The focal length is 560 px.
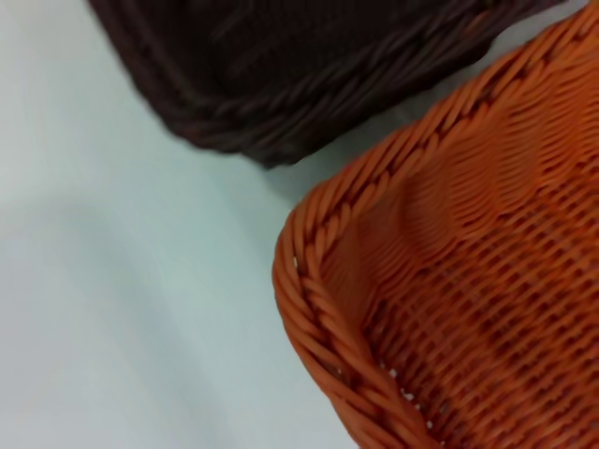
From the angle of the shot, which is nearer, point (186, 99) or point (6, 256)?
point (186, 99)

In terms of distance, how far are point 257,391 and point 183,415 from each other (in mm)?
35

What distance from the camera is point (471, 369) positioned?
0.802ft

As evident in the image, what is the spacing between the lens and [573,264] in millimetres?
259

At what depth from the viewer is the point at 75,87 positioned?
0.297 meters

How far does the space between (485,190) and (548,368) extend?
0.081 meters

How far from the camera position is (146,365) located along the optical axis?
26.4 cm

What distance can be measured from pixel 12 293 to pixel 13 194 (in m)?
0.049

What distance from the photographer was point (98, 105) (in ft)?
0.966

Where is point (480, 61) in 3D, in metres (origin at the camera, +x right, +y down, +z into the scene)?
(0.092, -0.087, 0.300)

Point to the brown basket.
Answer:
[309, 65]

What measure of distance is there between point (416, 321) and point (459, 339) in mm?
19

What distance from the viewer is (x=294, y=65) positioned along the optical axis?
0.292 metres

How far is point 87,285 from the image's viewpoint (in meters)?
0.272

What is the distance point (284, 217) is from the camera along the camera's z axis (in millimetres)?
281

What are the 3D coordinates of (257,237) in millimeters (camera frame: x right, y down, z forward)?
(-24, 6, 278)

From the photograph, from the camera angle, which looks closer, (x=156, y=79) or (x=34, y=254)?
(x=156, y=79)
